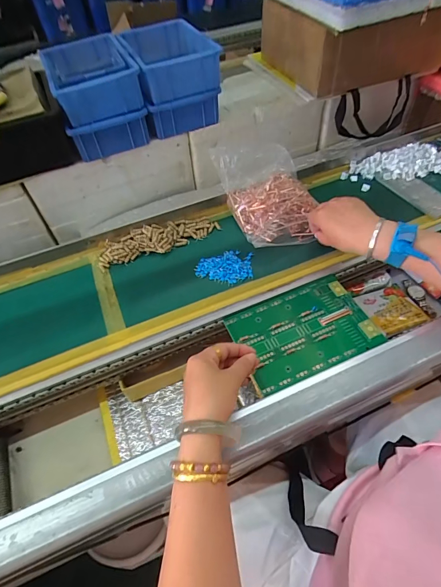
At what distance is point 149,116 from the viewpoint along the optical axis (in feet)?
1.882

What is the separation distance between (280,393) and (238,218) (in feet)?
0.968

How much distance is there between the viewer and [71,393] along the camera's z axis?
460 millimetres

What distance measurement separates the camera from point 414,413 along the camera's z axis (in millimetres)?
542

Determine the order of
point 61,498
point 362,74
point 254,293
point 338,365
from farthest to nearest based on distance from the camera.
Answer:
point 362,74 → point 254,293 → point 338,365 → point 61,498

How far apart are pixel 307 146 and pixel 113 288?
0.529 meters

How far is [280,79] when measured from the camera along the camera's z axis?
707mm

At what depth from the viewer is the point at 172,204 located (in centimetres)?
69.2

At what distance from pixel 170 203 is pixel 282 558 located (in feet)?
1.953

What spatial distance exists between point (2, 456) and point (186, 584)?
1.077 feet

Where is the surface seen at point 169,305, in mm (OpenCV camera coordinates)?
(-73, 17, 495)

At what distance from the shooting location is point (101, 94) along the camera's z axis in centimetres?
52.0

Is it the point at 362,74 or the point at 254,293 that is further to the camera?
the point at 362,74

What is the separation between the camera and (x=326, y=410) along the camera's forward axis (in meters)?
0.395

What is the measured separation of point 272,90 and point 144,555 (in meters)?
1.053

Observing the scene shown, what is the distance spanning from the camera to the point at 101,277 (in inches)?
20.77

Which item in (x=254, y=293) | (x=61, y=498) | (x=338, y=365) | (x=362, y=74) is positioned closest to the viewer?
(x=61, y=498)

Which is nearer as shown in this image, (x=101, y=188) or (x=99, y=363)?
(x=99, y=363)

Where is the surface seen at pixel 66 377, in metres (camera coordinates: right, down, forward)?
(-0.194, 0.106, 0.439)

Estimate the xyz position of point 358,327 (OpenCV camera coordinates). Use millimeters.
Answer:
(184, 45, 465)

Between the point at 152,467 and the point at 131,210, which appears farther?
the point at 131,210

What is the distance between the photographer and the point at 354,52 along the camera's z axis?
57.1 cm

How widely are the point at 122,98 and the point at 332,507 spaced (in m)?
0.631
